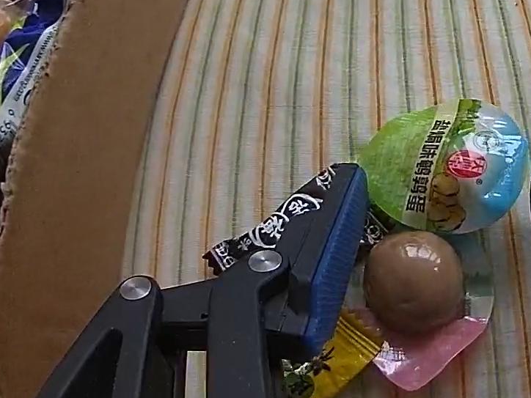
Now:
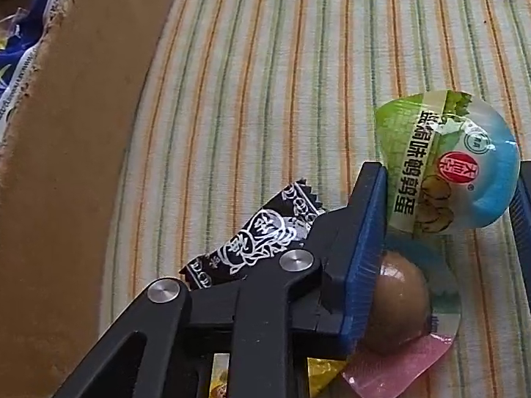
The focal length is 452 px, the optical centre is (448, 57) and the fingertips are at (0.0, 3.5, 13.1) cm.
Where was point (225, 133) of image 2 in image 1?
[252, 113]
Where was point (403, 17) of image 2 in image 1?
out of view
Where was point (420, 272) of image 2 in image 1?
[454, 253]
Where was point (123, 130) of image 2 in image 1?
[145, 110]
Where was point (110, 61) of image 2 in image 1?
[134, 38]
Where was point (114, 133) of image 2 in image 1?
[136, 114]
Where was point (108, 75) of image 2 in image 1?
[132, 52]
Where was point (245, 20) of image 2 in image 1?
out of view
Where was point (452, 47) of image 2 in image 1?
[484, 28]
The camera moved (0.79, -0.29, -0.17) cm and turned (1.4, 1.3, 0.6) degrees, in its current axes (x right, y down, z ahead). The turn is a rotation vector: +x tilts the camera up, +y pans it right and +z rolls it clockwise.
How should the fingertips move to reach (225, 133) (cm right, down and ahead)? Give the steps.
In image 1: (252, 113)
Lens distortion: too large to triangulate
Depth ≈ 13.9 cm
Right of the camera ≈ -7.6 cm
Down from the camera ≈ 2.6 cm
Offset = (right, down, depth) − fingertips = (-7.6, 2.6, 13.9) − (0.0, 3.5, 13.1) = (-7.6, -0.9, 0.8) cm
Is that point where the fingertips would close? no
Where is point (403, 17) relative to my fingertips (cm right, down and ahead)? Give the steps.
In image 1: out of view, so can't triangulate
Depth ≈ 17.2 cm
Right of the camera = (x − centre x) × depth ÷ focal length = (403 − 448) × 17.2 ÷ 452 = -1.7 cm
Down from the camera = (y − centre y) × depth ÷ focal length = (17 − 57) × 17.2 ÷ 452 = -1.5 cm
Offset = (right, down, depth) − fingertips = (-1.7, -1.5, 17.2) − (0.0, 3.5, 13.1) = (-1.7, -5.0, 4.1) cm
Is that point where the fingertips would close? no
